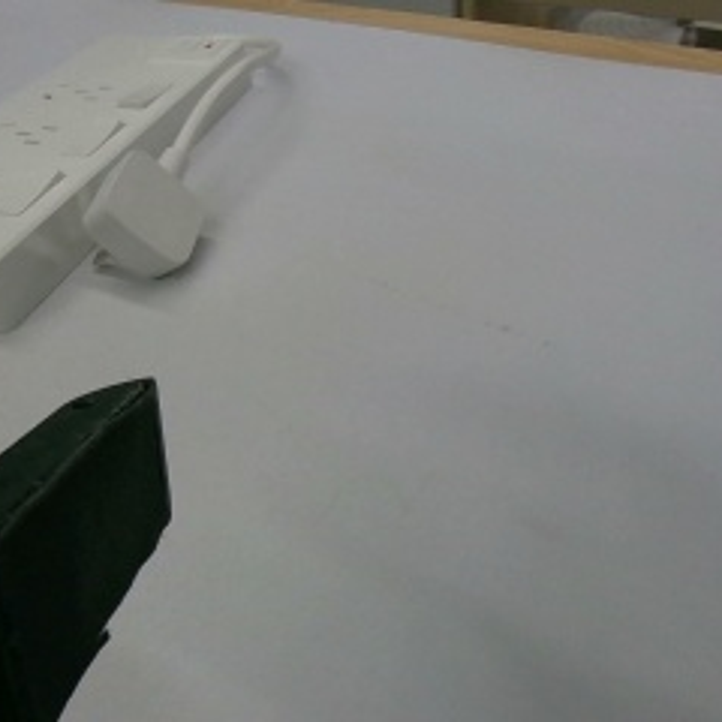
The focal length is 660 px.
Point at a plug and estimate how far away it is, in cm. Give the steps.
Position in the image: (145, 215)
Endpoints: (102, 184), (181, 262)
Apparent span = sqrt((181 - 102)**2 + (262 - 184)**2) = 111 px
Real span ~ 3.6 cm
Depth = focal length * real span / apparent span = 660 * 3.6 / 111 = 21.4 cm
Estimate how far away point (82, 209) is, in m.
0.251
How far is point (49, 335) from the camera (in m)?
0.222
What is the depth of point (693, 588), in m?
0.147
